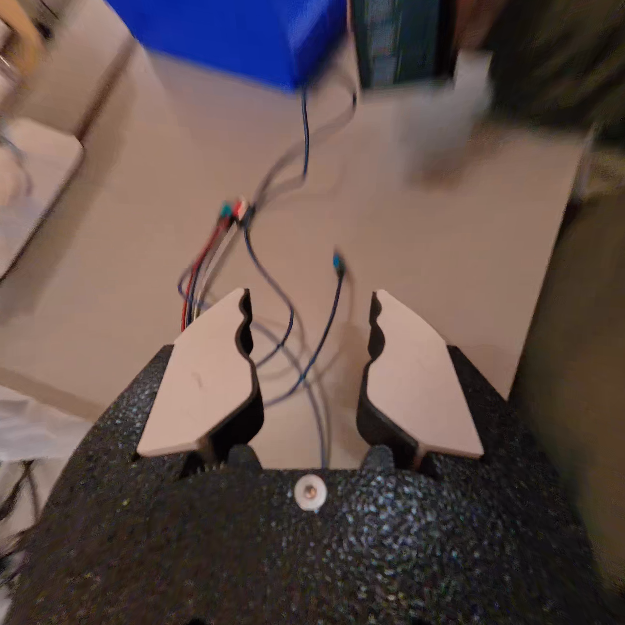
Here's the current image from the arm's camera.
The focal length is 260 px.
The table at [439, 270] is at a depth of 0.242 m.
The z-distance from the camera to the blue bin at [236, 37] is 0.276 m.
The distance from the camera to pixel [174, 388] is 0.074 m.
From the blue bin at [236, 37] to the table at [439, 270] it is 0.321 m.
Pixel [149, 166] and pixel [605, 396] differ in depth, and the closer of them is pixel [605, 396].
